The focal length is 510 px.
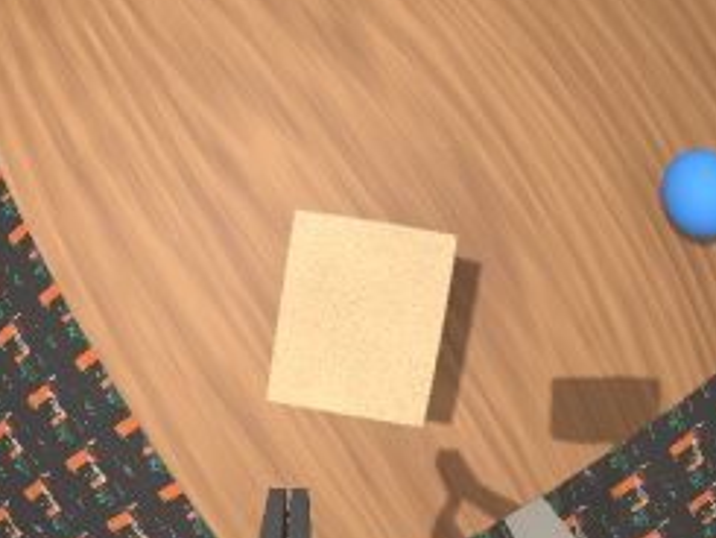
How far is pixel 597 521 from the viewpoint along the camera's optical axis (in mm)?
1117

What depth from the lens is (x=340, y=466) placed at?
0.326 meters

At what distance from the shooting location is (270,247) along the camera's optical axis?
0.333 metres

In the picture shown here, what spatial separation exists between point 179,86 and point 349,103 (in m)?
0.121

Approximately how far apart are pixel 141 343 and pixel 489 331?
9.34 inches

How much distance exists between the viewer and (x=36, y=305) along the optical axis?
1.157 m

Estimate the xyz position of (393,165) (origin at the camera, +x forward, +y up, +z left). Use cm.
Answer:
(33.5, 6.9, -2.3)

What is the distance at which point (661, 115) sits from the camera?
0.335 metres

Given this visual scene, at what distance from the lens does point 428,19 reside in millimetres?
339

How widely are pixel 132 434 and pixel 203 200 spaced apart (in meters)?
1.028

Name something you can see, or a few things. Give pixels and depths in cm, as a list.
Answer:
- box [360,317]: 24.9 cm
- ball [702,194]: 27.8 cm

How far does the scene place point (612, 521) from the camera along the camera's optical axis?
111.6 centimetres

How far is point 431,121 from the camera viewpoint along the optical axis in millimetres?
336

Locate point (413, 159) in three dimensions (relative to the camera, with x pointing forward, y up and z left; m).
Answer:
(0.335, 0.073, -0.037)

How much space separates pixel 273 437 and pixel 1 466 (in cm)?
133.1
